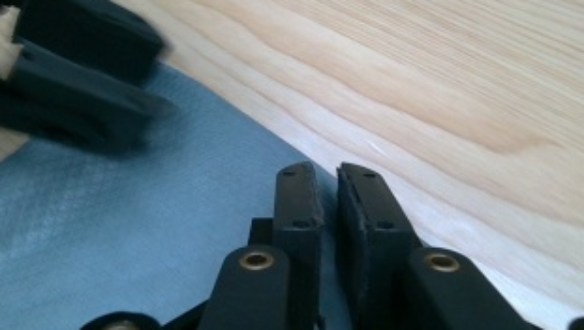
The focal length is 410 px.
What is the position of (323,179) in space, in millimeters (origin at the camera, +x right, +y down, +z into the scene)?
(9, 4, 117)

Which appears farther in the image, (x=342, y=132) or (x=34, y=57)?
(x=342, y=132)

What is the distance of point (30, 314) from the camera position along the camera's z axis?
0.107 m

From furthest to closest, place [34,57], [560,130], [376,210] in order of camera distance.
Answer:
[560,130] → [34,57] → [376,210]

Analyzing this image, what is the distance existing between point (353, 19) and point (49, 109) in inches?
4.23

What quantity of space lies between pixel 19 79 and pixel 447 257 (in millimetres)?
101

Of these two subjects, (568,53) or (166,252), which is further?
(568,53)

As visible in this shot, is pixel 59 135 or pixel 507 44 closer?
pixel 59 135

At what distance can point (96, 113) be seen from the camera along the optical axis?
4.36 inches

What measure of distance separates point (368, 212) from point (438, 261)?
1.5 centimetres

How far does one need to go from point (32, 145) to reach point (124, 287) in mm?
63

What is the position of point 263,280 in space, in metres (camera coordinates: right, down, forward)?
(-0.004, 0.018, 0.062)

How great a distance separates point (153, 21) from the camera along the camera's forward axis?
0.540ft

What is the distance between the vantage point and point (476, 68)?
140mm

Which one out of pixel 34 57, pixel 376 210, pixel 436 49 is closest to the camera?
pixel 376 210

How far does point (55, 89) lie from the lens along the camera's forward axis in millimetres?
101

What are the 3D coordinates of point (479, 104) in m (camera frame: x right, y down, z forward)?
(0.060, -0.020, 0.132)

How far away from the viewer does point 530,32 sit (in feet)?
0.479

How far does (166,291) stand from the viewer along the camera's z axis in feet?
0.321

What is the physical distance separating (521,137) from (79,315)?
0.132 m

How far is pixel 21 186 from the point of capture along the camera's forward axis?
4.91 inches

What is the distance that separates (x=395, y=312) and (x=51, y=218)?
104 millimetres

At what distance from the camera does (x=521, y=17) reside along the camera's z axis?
15.0 centimetres
